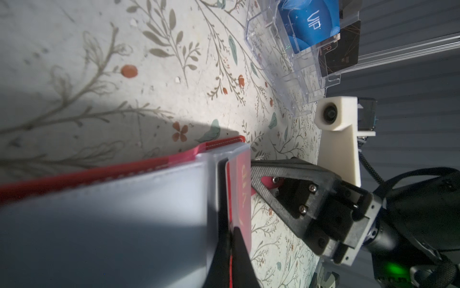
Would a small rightward step of the gripper, as seen by the wrist camera, shrink its side-to-side gap to the black card at 337,59?
Yes
Would a gripper starting at the left edge of the image have less or more risk of hitting the black card at 337,59 than one at the right edge?
Less
